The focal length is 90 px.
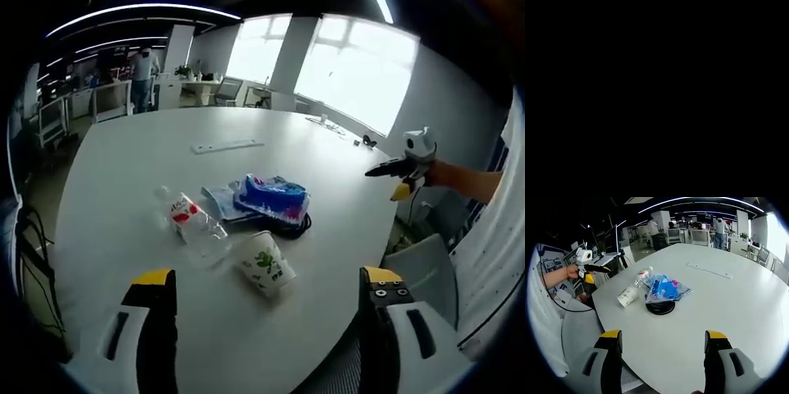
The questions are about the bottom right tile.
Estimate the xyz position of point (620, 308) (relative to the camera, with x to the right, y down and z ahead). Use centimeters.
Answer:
(-18.0, 7.2, 35.0)

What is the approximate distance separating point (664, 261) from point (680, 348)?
57.2 centimetres

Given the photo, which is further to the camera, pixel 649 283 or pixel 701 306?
pixel 649 283

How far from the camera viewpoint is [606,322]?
303 millimetres

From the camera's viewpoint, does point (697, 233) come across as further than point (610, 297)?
Yes

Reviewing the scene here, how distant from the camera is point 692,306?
0.298 m

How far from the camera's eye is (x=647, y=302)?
299mm

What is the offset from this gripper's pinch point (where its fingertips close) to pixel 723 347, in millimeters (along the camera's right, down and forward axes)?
(51, 0, -71)

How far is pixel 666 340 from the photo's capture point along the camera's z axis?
225mm

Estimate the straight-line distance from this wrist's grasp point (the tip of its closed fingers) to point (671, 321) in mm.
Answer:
149

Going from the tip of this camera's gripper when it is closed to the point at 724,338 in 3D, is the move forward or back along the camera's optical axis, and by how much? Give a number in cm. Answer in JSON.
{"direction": "back", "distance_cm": 5.7}

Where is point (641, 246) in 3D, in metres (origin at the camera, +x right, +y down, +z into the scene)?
(-1.234, -2.825, 4.677)

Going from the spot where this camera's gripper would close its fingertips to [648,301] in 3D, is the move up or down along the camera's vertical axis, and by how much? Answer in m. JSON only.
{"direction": "up", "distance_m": 0.023}

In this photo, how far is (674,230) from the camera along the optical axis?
2.254m

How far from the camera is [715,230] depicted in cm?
167.2

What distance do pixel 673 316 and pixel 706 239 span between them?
1.997m

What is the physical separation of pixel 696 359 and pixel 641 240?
5.516 meters

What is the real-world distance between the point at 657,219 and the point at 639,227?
4.349ft

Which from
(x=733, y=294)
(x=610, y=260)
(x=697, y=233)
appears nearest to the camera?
(x=733, y=294)

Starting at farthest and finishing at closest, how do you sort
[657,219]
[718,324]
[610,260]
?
[657,219] → [610,260] → [718,324]

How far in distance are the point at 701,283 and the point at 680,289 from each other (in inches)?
4.61

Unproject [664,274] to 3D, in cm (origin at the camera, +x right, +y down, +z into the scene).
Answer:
(1.8, -10.4, 48.6)

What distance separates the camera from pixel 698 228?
155.8 cm

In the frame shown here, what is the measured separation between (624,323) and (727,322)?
1.190 ft

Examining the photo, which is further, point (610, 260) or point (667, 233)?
point (667, 233)

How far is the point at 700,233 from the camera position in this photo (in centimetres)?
145.2

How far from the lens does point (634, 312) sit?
1.067 feet
